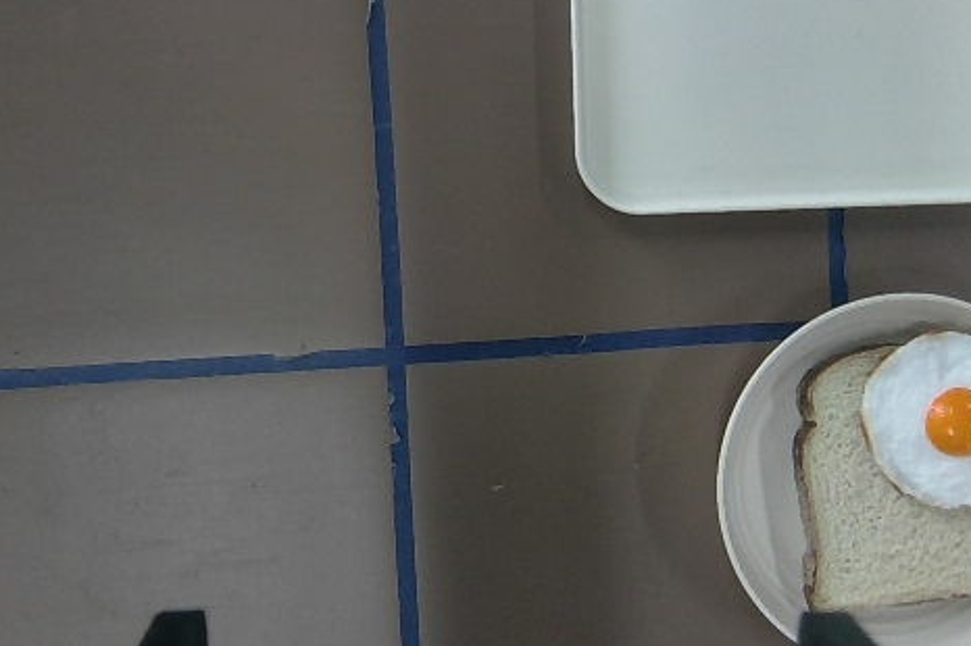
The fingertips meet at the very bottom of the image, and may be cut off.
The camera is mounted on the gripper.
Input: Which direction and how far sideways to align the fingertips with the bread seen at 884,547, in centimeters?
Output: right: 22.8 cm
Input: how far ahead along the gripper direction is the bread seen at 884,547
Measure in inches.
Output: ~13.3 in
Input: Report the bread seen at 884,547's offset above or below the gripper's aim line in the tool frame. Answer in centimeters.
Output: down: 11.6 cm
